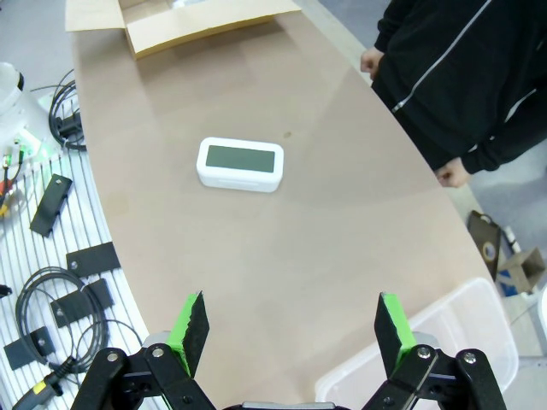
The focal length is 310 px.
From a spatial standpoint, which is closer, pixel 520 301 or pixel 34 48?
pixel 520 301

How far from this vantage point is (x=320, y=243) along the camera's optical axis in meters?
0.500

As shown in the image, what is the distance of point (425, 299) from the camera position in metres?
0.484

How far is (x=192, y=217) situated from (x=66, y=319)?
0.370m

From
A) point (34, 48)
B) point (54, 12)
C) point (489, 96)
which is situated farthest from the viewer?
point (54, 12)

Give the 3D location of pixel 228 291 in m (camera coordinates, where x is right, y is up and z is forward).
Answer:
(-0.068, -0.121, 0.457)

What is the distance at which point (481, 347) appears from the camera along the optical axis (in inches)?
17.02

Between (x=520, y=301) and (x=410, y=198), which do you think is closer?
(x=410, y=198)

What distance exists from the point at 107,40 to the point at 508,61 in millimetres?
892

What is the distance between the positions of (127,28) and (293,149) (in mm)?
418

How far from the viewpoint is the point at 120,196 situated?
1.604ft

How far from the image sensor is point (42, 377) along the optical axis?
1.532 feet

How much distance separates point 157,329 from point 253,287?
0.162m

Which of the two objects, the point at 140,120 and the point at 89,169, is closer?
the point at 140,120

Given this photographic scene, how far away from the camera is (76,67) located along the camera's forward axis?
0.576 m

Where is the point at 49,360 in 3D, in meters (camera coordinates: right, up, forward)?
(-0.475, -0.317, 0.480)

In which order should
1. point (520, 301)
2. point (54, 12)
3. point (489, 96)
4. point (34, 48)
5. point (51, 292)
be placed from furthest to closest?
point (54, 12), point (34, 48), point (520, 301), point (51, 292), point (489, 96)

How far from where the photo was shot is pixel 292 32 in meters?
0.672

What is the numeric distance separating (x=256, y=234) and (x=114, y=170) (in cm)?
28.0

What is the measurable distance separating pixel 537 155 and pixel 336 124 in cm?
252.0

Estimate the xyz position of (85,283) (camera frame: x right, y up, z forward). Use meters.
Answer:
(-0.393, -0.149, 0.553)

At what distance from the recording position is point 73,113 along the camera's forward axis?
2.220ft

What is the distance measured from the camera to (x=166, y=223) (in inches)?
18.97
